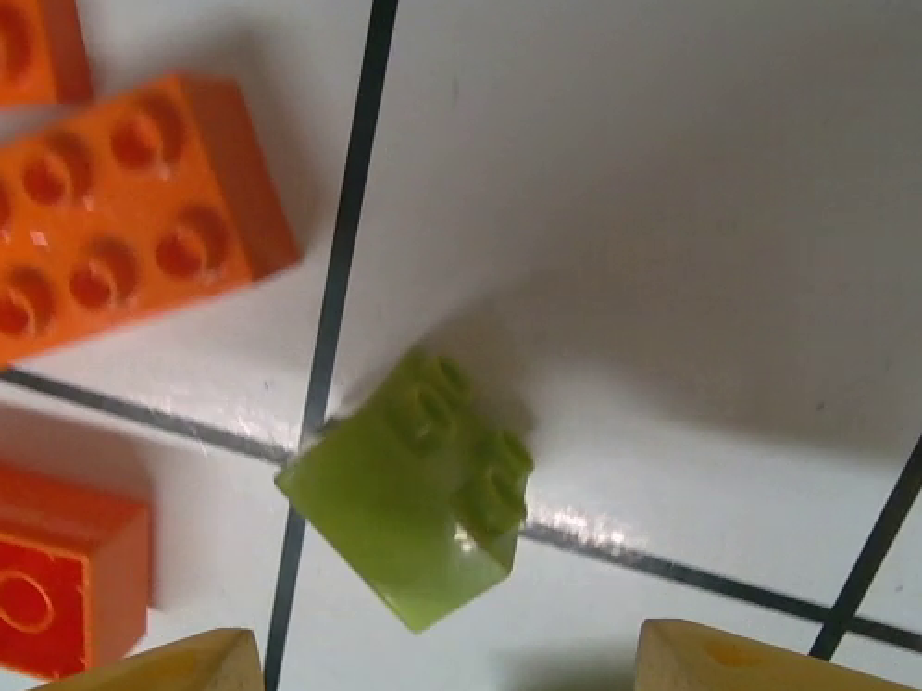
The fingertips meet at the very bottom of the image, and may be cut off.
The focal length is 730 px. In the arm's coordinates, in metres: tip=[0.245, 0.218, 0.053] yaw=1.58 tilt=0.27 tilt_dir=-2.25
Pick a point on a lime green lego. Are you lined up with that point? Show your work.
Lime green lego: pixel (411, 486)
Going straight down, the gripper lands at: (461, 609)
Gap right in the image ≈ -0.007 m
Gap up in the image ≈ 0.019 m
Image right, in the arm's axes = (cos(yaw), sin(yaw)) = (cos(1.58), sin(1.58)) = (-0.009, 1.000)
Image up, in the arm's axes = (-sin(yaw), cos(yaw)) = (-1.000, -0.009)
Move = gap right × image right + gap up × image up = -0.007 × (-0.009, 1.000) + 0.019 × (-1.000, -0.009) = (-0.019, -0.007) m
Target = tip + move = (0.245, 0.218) + (-0.019, -0.007) = (0.226, 0.211) m
Distance to move = √((-0.019)² + (-0.007)²) = 0.02025 m
Lined up (within 0.02 m)? 0.02025 ≥ 0.02, so no
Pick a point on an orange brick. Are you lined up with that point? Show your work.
Orange brick: pixel (12, 569)
Going straight down, the gripper lands at: (461, 609)
Gap right in the image ≈ -0.086 m
Gap up in the image ≈ -0.008 m (measured parallel to the ground, though from here the point appears above the landing spot)
Image right, in the arm's axes = (cos(yaw), sin(yaw)) = (cos(1.58), sin(1.58)) = (-0.009, 1.000)
Image up, in the arm's axes = (-sin(yaw), cos(yaw)) = (-1.000, -0.009)
Move = gap right × image right + gap up × image up = -0.086 × (-0.009, 1.000) + (-0.008) × (-1.000, -0.009) = (0.009, -0.086) m
Target = tip + move = (0.245, 0.218) + (0.009, -0.086) = (0.254, 0.132) m
Distance to move = √(0.009² + (-0.086)²) = 0.086 m
Lined up (within 0.02 m)? 0.086 ≥ 0.02, so no
